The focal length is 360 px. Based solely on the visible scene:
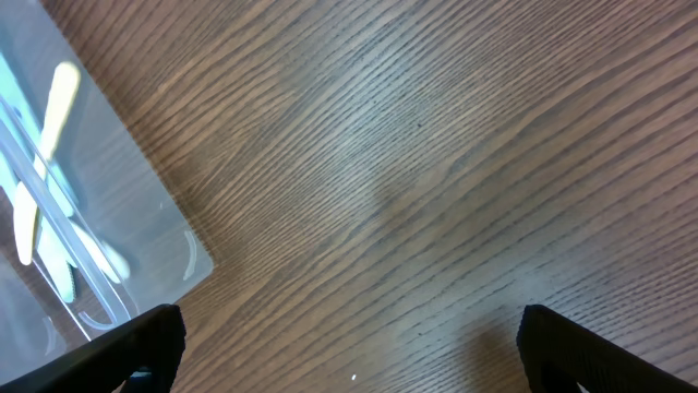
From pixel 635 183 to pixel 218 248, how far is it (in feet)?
0.907

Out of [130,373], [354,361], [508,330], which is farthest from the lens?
[354,361]

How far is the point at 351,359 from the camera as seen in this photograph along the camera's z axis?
0.261 metres

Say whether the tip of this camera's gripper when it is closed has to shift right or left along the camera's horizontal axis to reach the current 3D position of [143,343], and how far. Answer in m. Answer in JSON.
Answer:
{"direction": "left", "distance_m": 0.045}

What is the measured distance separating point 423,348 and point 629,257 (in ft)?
0.454

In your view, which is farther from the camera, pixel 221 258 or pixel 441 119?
pixel 221 258

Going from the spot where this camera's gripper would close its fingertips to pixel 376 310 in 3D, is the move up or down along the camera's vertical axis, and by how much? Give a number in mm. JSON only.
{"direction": "down", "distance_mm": 46}

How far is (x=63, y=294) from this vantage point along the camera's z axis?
0.313m

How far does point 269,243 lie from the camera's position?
0.261m

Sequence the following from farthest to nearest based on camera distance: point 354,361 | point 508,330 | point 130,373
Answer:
point 354,361 > point 508,330 > point 130,373

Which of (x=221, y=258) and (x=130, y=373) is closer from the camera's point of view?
(x=130, y=373)

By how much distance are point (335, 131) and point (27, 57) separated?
26.7cm

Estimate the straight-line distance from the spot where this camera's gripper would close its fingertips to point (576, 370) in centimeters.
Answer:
5.3

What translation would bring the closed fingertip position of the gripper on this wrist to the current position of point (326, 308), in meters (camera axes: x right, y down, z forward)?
(-0.014, 0.048, 0.164)

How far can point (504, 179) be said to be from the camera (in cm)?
21.5

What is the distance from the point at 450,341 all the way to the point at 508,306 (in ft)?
0.149

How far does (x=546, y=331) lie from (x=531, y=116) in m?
0.159

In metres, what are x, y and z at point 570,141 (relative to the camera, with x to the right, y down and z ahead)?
(0.130, -0.031, 0.203)

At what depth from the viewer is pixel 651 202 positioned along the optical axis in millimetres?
198

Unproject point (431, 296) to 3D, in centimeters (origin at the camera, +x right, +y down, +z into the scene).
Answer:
(5.8, 6.8, 23.8)

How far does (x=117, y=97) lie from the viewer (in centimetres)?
27.2

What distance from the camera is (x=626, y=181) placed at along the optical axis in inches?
7.85

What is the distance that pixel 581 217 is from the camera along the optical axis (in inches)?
8.19

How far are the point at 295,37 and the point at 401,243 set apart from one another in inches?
6.04

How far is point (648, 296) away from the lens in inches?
8.12

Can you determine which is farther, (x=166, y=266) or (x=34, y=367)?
(x=34, y=367)

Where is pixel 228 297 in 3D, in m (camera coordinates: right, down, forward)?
(-0.092, 0.080, 0.278)
